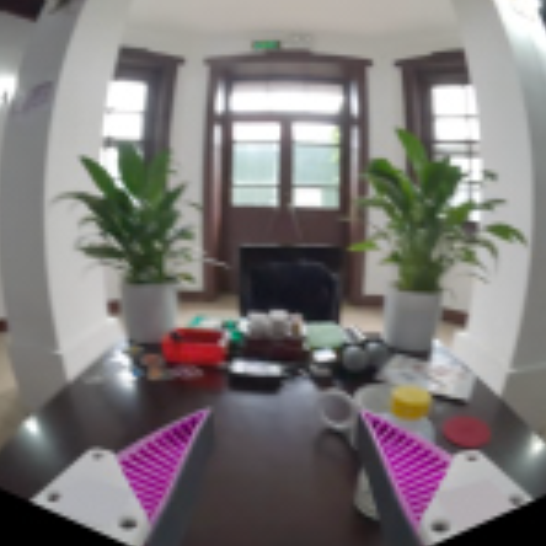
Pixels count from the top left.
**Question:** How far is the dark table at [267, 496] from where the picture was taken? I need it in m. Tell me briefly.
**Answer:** 0.33 metres or so.

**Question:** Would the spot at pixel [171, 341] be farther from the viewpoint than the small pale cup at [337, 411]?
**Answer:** yes

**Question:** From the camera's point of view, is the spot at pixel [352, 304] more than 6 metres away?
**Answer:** no

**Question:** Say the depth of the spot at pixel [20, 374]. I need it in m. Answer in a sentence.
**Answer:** The depth is 1.27 metres.

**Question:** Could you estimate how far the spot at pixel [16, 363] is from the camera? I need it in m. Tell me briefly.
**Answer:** Around 1.26 metres.

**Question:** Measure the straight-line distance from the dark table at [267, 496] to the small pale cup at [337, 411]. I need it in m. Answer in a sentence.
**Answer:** I get 0.21 metres.

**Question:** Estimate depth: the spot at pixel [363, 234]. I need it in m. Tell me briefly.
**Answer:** 3.49 metres or so.

